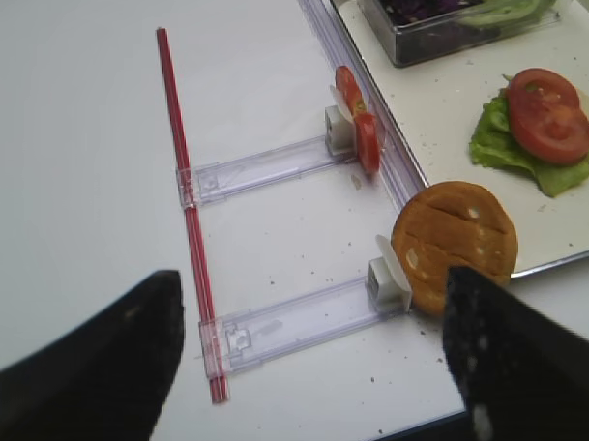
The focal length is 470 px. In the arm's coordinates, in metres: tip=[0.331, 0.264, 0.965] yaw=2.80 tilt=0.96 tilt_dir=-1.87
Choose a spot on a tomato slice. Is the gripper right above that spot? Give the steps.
Tomato slice: pixel (548, 124)
Going straight down, the gripper lands at: (331, 420)
Offset right in the picture ~ 0.171 m
Offset up in the picture ~ 0.196 m
Picture right, in the arm's axes = (cos(yaw), sin(yaw)) = (cos(2.80), sin(2.80)) = (-0.942, 0.335)
Picture up, in the arm's axes = (-sin(yaw), cos(yaw)) = (-0.335, -0.942)
Move = offset right * picture right + offset up * picture up = 0.171 * (-0.942, 0.335) + 0.196 * (-0.335, -0.942) = (-0.227, -0.127) m
New position = tip + move = (0.331, 0.264) + (-0.227, -0.127) = (0.104, 0.137) m
Distance to move = sqrt((-0.227)**2 + (-0.127)**2) = 0.260 m
Lined up (within 0.02 m)? 0.260 >= 0.02, so no
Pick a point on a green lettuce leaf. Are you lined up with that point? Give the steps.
Green lettuce leaf: pixel (493, 146)
Going straight down, the gripper lands at: (331, 420)
Offset right in the picture ~ 0.137 m
Offset up in the picture ~ 0.195 m
Picture right, in the arm's axes = (cos(yaw), sin(yaw)) = (cos(2.80), sin(2.80)) = (-0.942, 0.335)
Picture up, in the arm's axes = (-sin(yaw), cos(yaw)) = (-0.335, -0.942)
Move = offset right * picture right + offset up * picture up = 0.137 * (-0.942, 0.335) + 0.195 * (-0.335, -0.942) = (-0.194, -0.138) m
New position = tip + move = (0.331, 0.264) + (-0.194, -0.138) = (0.137, 0.126) m
Distance to move = sqrt((-0.194)**2 + (-0.138)**2) = 0.238 m
Lined up (within 0.02 m)? 0.238 >= 0.02, so no
